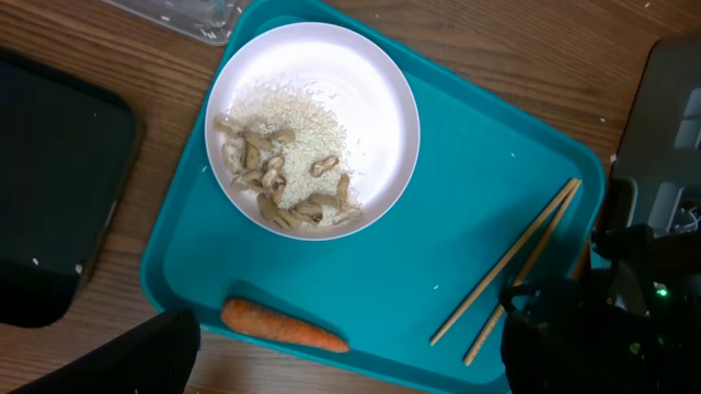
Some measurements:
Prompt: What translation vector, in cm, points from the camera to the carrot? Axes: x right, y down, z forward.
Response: -8.8, 10.3, 30.5

